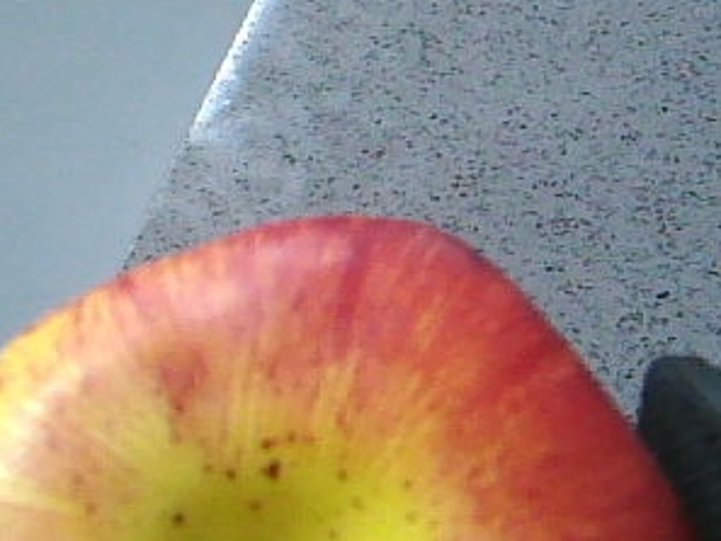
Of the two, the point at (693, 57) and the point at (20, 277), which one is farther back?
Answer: point at (20, 277)
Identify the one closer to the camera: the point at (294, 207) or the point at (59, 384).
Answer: point at (59, 384)
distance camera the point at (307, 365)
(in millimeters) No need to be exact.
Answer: 99
